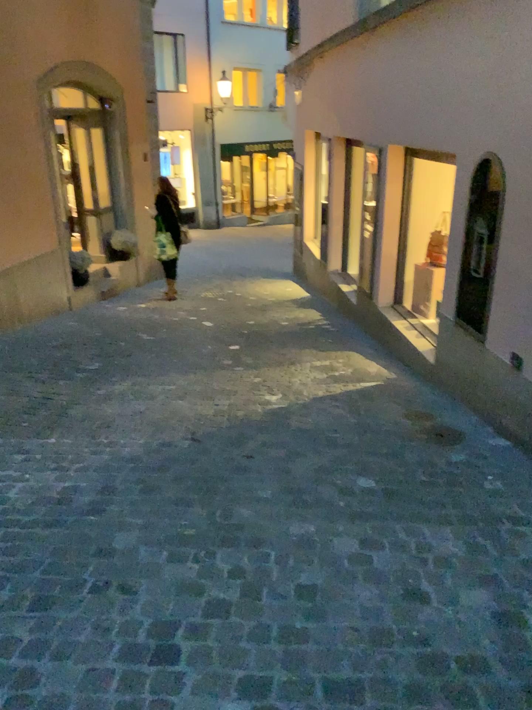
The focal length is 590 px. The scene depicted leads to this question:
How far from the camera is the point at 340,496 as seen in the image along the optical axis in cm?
272

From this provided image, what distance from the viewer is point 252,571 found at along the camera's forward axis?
2.19 m

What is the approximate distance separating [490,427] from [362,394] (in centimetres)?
92

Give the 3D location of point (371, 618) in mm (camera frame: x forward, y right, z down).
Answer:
(1916, 348, 885)

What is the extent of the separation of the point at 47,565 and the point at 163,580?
0.48 m

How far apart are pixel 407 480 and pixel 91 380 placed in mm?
2699

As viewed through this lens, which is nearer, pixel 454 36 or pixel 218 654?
pixel 218 654

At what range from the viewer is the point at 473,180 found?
11.4ft

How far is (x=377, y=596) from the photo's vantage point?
79.6 inches

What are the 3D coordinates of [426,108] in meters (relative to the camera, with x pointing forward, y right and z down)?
(4.22, 1.17, -1.72)

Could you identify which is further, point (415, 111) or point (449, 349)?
point (415, 111)

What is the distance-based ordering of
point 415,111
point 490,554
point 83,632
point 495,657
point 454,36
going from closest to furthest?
1. point 495,657
2. point 83,632
3. point 490,554
4. point 454,36
5. point 415,111

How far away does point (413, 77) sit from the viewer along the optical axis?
447cm

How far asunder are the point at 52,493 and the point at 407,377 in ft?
8.91

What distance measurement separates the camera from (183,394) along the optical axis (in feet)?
13.9

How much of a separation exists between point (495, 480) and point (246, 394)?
1.87 meters

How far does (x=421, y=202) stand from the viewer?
412 cm

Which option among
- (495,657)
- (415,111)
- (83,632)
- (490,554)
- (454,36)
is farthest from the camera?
(415,111)

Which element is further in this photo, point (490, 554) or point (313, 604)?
point (490, 554)

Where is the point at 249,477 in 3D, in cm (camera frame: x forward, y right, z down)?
(294, -8, 65)

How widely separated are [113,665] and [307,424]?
6.69 ft

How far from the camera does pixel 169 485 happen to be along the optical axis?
9.47ft

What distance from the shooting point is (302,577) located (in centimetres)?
214
